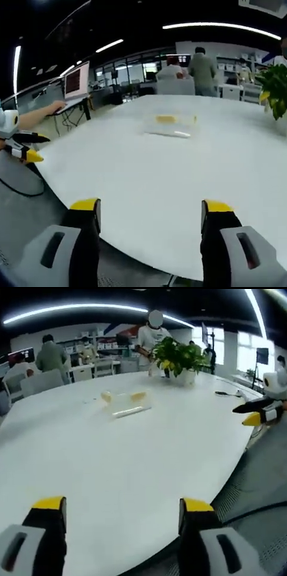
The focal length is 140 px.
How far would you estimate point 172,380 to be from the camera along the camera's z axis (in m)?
0.91

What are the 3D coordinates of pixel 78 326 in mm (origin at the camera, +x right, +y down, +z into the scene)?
(-2462, -4460, 3974)

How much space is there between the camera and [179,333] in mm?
5273

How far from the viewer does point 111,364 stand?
2.96 m

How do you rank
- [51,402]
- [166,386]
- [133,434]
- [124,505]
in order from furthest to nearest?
[166,386] > [51,402] > [133,434] > [124,505]

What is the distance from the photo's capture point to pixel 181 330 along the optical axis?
513.1 cm

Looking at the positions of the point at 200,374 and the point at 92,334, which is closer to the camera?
the point at 200,374

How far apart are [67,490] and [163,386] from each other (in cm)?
78.4

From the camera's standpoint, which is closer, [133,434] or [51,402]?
[133,434]

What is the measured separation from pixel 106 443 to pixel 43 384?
1261 mm

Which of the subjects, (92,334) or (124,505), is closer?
(124,505)

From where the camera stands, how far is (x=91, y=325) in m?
4.29

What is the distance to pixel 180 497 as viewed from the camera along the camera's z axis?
0.695ft

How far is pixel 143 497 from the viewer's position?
21.1 cm

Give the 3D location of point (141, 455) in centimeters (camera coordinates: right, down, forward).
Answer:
(-0.5, 5.0, 29.7)

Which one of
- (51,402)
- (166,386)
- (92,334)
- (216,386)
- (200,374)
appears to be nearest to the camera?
(51,402)

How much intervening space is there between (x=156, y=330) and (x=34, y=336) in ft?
16.74

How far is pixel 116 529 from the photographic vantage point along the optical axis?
0.16 m

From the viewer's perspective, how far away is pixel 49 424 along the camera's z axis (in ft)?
1.33

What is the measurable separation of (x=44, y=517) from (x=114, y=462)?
0.22 meters

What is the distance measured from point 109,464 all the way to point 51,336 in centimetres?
270.9

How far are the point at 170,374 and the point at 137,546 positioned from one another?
3.140ft

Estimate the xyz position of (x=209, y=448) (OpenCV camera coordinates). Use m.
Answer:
(0.172, 0.039, 0.325)
